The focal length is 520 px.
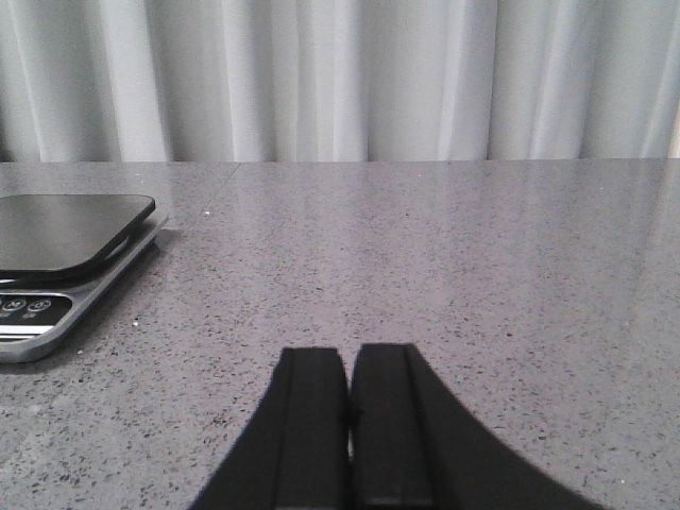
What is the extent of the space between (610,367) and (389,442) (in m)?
0.25

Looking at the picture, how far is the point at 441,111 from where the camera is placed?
69.8 centimetres

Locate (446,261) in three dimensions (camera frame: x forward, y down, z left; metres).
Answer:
(0.410, 0.015, -0.086)

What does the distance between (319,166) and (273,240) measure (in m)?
0.26

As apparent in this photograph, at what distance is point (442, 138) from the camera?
0.71 meters

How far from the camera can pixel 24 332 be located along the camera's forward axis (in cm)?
28.1

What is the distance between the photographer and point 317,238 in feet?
1.49

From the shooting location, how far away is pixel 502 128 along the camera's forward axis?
712 mm

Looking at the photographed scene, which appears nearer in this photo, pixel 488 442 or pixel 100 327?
pixel 488 442

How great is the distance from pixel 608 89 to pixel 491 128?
0.15m

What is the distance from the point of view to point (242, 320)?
33.0 centimetres

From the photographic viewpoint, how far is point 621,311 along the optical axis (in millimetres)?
338

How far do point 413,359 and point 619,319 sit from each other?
11.21 inches

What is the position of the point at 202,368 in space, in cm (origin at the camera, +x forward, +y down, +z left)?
(28.4, 6.8, 7.3)

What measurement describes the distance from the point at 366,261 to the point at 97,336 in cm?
19.6

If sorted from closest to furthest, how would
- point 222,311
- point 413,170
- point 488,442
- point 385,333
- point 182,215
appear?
1. point 488,442
2. point 385,333
3. point 222,311
4. point 182,215
5. point 413,170

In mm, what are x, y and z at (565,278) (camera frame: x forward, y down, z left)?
(382, 26, -166)

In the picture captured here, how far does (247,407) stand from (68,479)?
79 millimetres

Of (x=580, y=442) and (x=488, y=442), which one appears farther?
(x=580, y=442)

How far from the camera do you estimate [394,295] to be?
35.9 cm

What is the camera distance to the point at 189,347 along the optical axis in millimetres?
302

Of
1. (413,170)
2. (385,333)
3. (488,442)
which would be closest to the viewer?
(488,442)

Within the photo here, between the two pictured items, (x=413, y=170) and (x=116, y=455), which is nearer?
(x=116, y=455)
